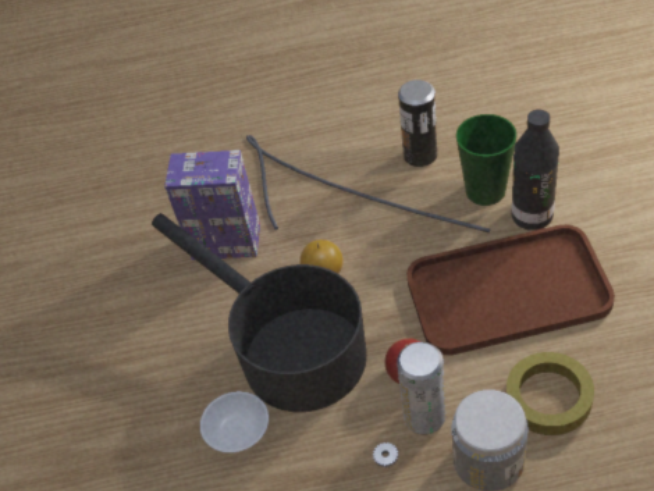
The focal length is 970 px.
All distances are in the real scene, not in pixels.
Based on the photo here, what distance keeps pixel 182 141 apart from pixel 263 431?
585 mm

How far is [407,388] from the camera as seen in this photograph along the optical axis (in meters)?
1.115

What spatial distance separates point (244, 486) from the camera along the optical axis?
117.6cm

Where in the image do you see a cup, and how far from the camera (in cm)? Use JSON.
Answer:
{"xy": [486, 168], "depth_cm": 135.0}

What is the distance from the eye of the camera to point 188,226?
1365 mm

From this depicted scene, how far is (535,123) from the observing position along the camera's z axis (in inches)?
49.23

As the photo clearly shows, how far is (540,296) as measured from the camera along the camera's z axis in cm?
129.9

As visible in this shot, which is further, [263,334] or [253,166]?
[253,166]

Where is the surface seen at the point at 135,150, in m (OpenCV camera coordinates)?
(-0.308, -0.152, 1.590)

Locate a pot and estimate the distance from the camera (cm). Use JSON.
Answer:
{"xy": [288, 328], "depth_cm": 131.6}

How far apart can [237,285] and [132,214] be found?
1.030ft

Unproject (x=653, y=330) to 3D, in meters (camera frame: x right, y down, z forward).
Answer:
(0.428, 0.111, 1.246)

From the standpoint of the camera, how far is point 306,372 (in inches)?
45.64

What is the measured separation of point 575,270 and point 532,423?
261 millimetres

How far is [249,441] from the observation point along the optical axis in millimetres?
1209

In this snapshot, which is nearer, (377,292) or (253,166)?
(377,292)

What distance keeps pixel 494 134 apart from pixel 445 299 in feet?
0.855

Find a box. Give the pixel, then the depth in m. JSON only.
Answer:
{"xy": [214, 202], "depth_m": 1.325}

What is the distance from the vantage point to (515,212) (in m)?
1.375

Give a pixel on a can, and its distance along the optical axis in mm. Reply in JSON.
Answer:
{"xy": [422, 387], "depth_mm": 1101}

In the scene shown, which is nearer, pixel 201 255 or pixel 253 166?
pixel 201 255
